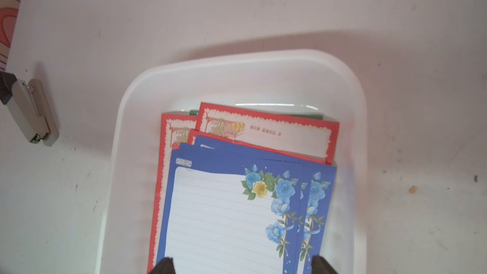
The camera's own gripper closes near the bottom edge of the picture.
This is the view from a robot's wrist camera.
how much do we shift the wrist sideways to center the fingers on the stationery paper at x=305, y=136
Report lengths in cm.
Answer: right by 6
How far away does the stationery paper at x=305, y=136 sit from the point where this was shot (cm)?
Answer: 23
